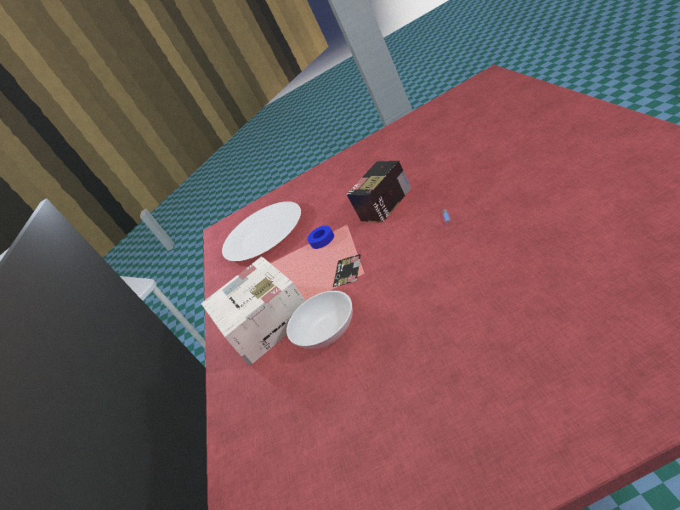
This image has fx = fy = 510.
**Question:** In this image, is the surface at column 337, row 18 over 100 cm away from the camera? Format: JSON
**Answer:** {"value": true}

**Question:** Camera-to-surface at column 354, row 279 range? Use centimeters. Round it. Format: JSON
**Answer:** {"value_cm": 102}

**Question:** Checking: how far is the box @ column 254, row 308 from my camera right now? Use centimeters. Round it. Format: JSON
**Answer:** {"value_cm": 94}

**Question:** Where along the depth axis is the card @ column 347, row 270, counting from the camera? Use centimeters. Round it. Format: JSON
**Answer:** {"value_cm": 106}

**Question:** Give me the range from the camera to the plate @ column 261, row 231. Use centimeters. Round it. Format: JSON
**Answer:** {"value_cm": 137}

